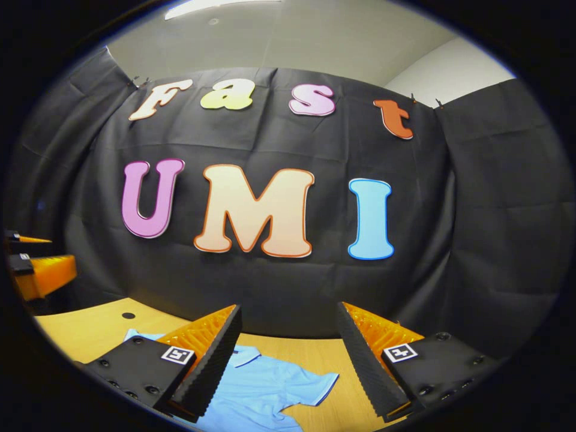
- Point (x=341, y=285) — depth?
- 54.6 centimetres
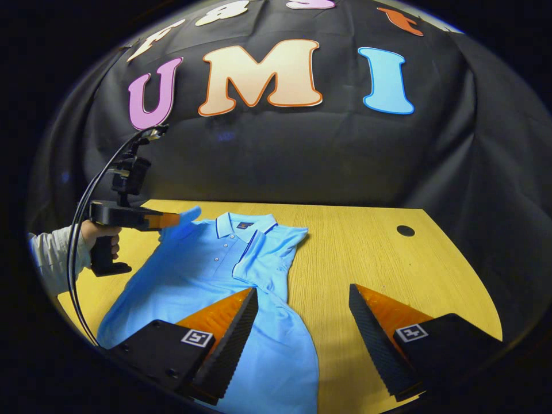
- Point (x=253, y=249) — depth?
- 37.7 centimetres
